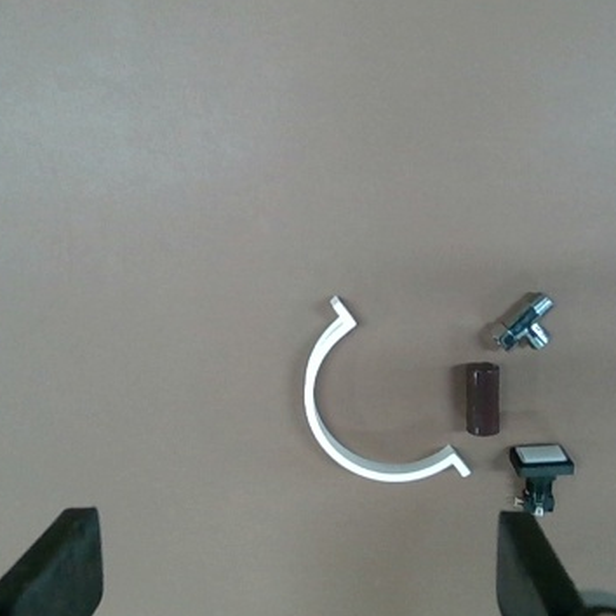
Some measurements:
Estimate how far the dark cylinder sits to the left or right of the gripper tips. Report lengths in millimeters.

Right: 132 mm

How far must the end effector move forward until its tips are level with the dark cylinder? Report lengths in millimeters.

Approx. 423 mm

